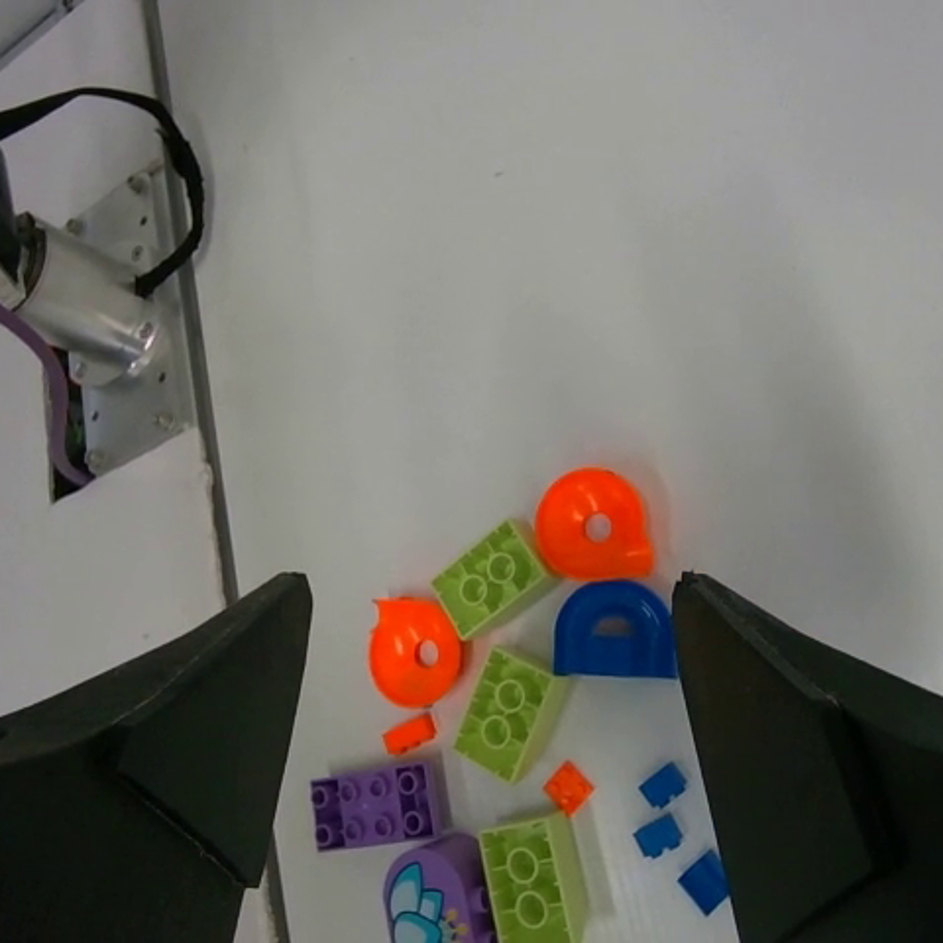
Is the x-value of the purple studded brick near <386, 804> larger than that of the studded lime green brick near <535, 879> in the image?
no
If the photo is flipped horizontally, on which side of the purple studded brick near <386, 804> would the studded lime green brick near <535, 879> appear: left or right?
left
